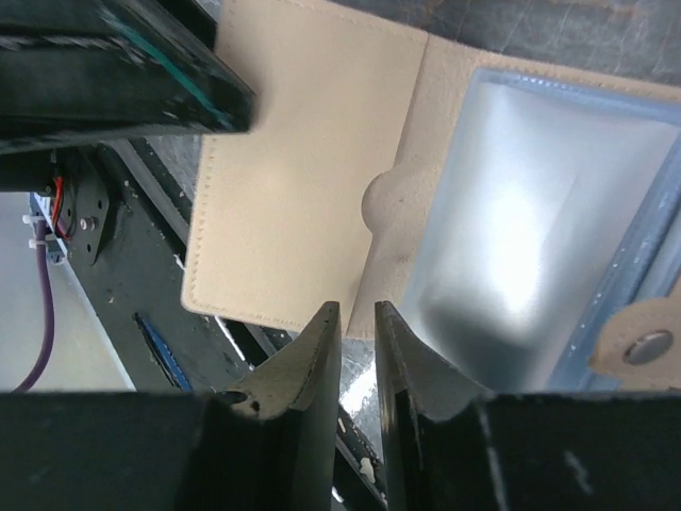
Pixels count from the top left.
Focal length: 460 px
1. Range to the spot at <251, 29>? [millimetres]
About 131mm.
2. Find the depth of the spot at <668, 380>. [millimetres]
It's roughly 116mm from the lens.
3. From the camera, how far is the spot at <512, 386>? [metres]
0.137m, roughly.
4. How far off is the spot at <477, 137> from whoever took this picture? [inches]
5.6in, roughly.
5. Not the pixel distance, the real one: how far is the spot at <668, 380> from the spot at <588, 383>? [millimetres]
The distance is about 19mm.
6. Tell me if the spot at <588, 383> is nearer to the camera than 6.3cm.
No.
